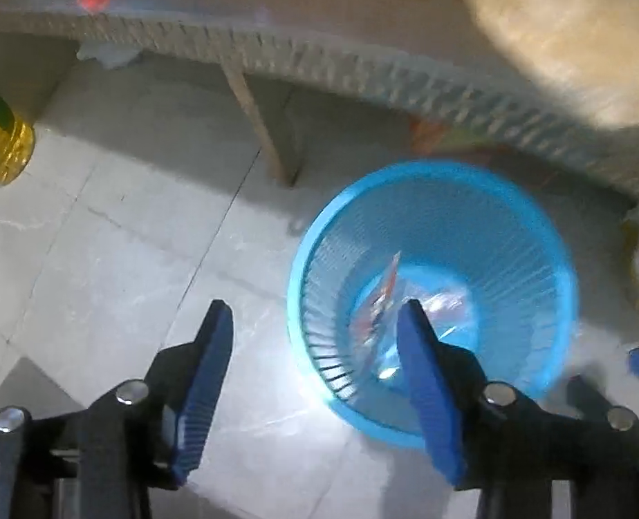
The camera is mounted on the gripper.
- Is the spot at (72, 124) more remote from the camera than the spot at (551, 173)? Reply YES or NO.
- YES
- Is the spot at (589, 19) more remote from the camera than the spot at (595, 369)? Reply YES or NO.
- NO
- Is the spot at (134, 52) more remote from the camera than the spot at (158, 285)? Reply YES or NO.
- YES
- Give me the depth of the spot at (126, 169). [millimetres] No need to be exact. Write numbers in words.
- Six hundred eighty-two millimetres
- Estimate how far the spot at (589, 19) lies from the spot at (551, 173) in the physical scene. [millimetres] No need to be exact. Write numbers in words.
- Four hundred thirty-one millimetres
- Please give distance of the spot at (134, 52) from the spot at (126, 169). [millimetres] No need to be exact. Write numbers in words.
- Two hundred sixty-six millimetres
